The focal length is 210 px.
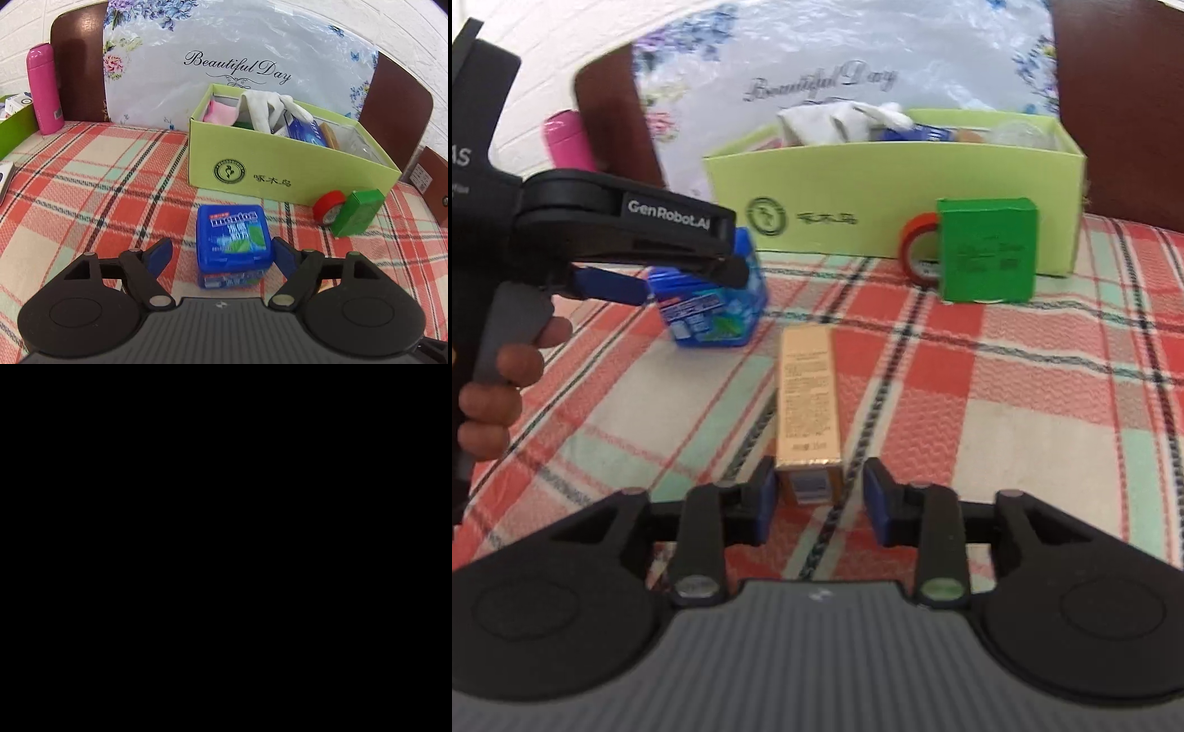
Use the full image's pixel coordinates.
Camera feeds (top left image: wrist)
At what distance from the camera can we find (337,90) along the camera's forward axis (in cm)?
28.9

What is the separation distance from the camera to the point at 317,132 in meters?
0.273

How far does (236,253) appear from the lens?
0.124 m

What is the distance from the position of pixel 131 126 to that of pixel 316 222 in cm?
34.6

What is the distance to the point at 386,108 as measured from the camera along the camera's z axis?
0.289 meters

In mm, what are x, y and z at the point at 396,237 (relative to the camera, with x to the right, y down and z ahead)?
(280, 76, 238)

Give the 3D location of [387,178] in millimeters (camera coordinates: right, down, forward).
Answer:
(214, -15, 205)

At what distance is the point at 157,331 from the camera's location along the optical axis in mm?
45

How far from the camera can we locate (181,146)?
0.315m

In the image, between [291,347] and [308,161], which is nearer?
[291,347]

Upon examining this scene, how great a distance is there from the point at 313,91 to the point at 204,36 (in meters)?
0.200

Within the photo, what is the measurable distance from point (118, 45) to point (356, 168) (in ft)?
1.322

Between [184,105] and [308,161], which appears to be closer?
[308,161]

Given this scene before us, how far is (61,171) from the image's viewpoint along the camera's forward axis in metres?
0.233

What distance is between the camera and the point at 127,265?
0.270 ft

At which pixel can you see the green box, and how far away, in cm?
[280,168], 21.9 cm

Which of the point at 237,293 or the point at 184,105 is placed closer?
the point at 237,293

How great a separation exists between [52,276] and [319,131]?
383 mm

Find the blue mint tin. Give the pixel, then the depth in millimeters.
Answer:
(234,238), 127 millimeters
